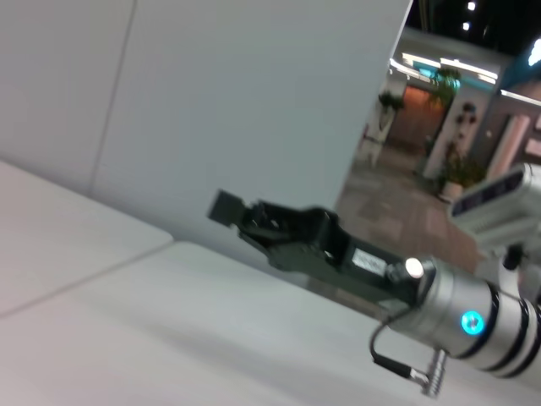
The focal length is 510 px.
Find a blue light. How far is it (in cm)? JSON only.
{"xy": [472, 321], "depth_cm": 36.1}
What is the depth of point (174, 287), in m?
0.613
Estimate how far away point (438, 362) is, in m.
0.388
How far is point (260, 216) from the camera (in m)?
0.420
